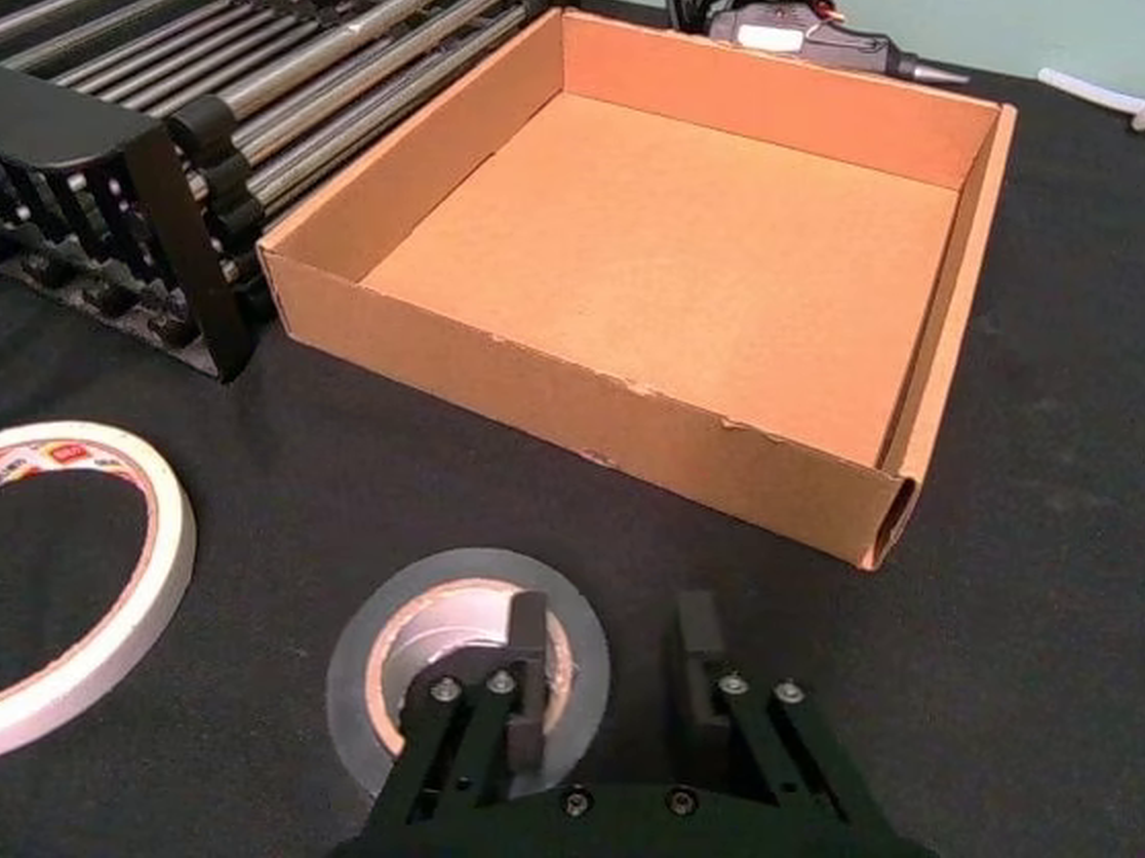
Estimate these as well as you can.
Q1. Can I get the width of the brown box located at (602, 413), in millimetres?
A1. Just about 202 mm.

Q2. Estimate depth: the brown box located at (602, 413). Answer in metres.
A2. Around 0.222 m.

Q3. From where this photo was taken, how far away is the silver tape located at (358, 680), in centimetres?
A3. Maybe 18.3 cm.

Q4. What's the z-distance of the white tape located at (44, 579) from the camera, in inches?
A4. 8.3 in or so.

